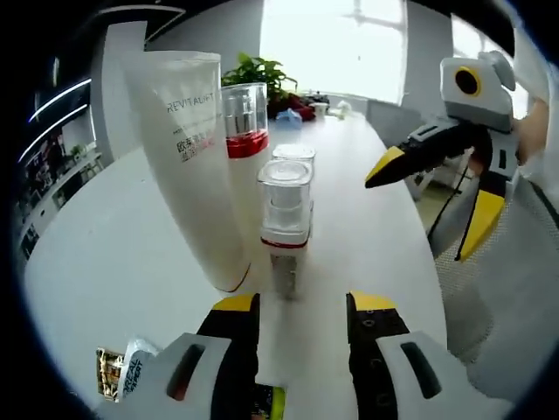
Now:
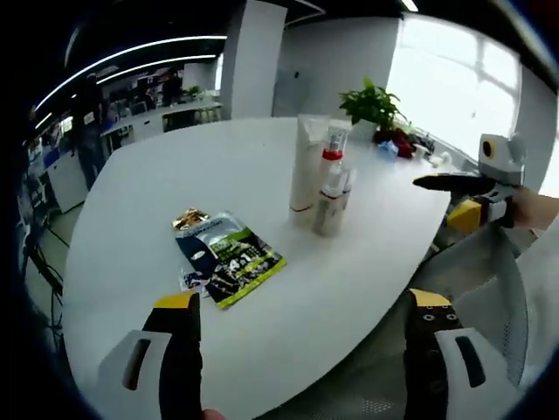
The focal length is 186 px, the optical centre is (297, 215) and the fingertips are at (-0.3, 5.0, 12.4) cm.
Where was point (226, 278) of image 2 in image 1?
out of view
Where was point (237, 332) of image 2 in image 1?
out of view
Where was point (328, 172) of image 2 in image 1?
[264, 186]
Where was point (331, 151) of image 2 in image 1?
[243, 138]
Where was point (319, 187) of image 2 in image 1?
[257, 232]
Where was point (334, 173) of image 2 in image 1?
[281, 184]
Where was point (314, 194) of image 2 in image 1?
[249, 248]
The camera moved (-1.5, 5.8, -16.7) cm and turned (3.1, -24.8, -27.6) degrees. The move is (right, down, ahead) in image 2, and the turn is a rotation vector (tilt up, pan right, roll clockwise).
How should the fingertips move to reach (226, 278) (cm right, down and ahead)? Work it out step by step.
Match in image 1: out of view, so can't triangulate
Depth ≈ 22.6 cm
Right of the camera ≈ -9.6 cm
Down from the camera ≈ 8.4 cm
From the fingertips = (right, down, depth) − fingertips = (-9.6, 8.4, 22.6) − (-0.3, 5.0, 12.4) = (-9.3, 3.4, 10.2) cm
Between the fingers? no
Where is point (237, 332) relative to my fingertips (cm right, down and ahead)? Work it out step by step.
Match in image 1: out of view, so can't triangulate
Depth ≈ 17.4 cm
Right of the camera ≈ -7.0 cm
Down from the camera ≈ 13.5 cm
From the fingertips = (right, down, depth) − fingertips = (-7.0, 13.5, 17.4) − (-0.3, 5.0, 12.4) = (-6.7, 8.5, 5.0) cm
Between the fingers? no
